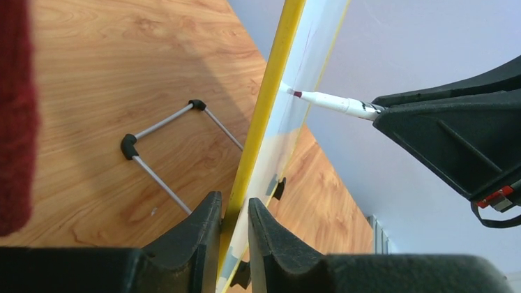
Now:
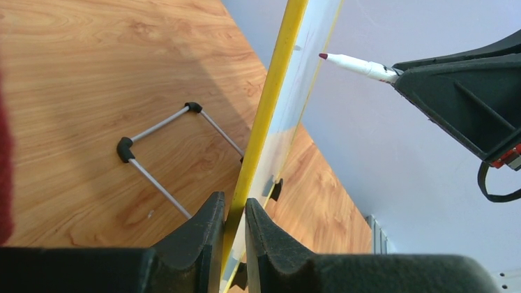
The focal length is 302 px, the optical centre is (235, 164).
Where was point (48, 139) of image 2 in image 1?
[52, 134]
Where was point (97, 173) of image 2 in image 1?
[101, 169]
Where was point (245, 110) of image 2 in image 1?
[248, 108]
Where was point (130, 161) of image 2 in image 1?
[134, 158]
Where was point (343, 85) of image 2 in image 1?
[347, 84]
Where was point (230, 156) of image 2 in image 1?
[233, 154]
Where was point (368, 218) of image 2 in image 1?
[370, 218]
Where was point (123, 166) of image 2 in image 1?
[126, 163]
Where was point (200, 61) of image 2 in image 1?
[204, 58]
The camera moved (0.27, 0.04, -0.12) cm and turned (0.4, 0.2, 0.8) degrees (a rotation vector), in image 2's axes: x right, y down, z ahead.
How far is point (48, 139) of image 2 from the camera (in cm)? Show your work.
Match in image 1: (52, 134)
Lens distortion: small
Without the rotation = (52, 134) rotated by (-0.4, -0.2, -0.8) degrees = (50, 139)
Disparity in x = 50 − 48 = 2 px, too small to triangulate
Estimated depth ≈ 22.3 cm
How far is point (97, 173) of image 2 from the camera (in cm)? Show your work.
Match in image 1: (101, 169)
Lens distortion: small
Without the rotation = (101, 169) rotated by (-0.4, -0.2, -0.8) degrees = (100, 173)
Disparity in x = 100 − 97 = 3 px, too small to triangulate
Estimated depth ≈ 24.1 cm
